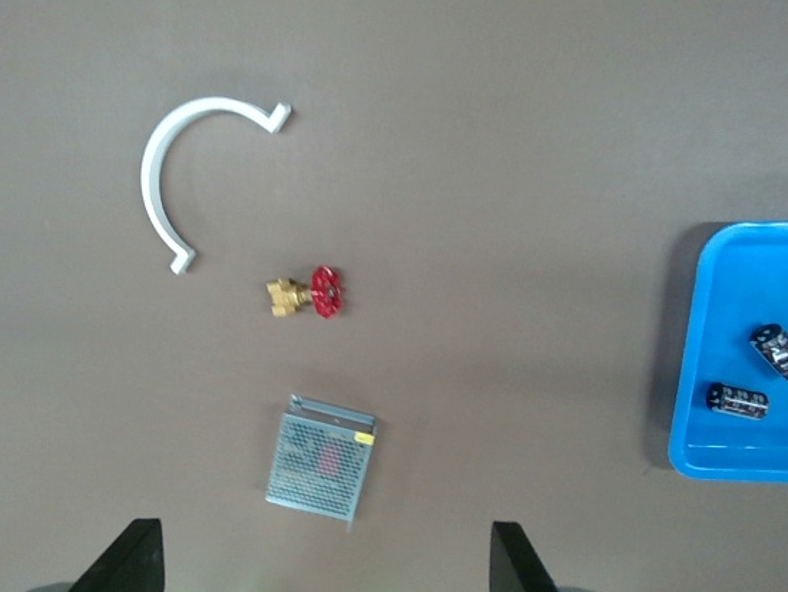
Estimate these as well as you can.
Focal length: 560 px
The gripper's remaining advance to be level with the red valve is 15.4 inches.
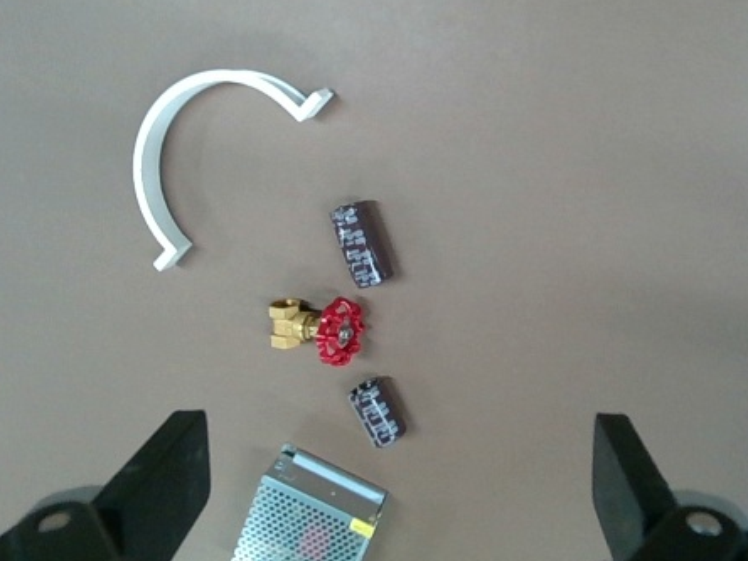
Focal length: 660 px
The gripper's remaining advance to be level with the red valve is 12.5 inches.
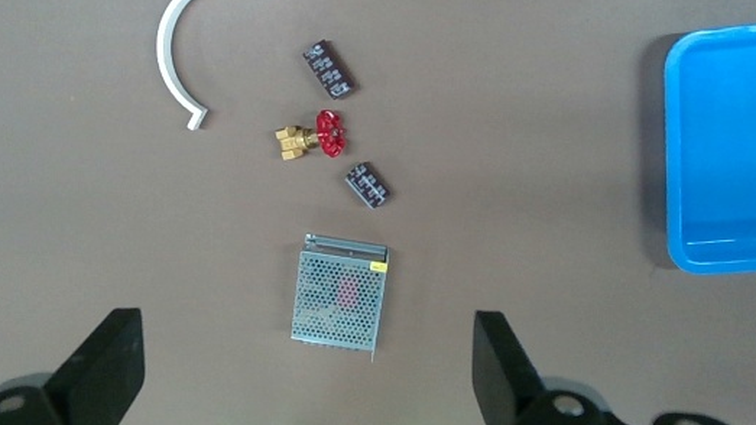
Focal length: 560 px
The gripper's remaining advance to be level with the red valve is 17.4 inches.
